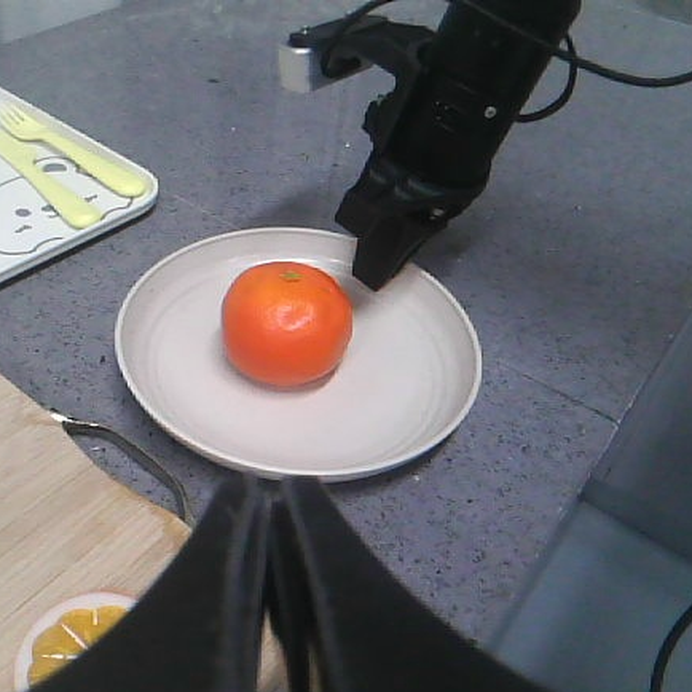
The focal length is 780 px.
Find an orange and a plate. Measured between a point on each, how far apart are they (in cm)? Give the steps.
Orange: at (286, 311), depth ≈ 40.4 cm
Plate: at (402, 389), depth ≈ 43.5 cm
Offset in the image plane ≈ 7.8 cm
Depth offset = 43.5 − 40.4 = 3.1 cm
Total distance = √(offset in the image plane² + depth offset²) = √(7.8² + 3.1²) = 8.4 cm
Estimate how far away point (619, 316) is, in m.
0.498
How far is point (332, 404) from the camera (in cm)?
42.5
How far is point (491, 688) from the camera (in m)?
0.066
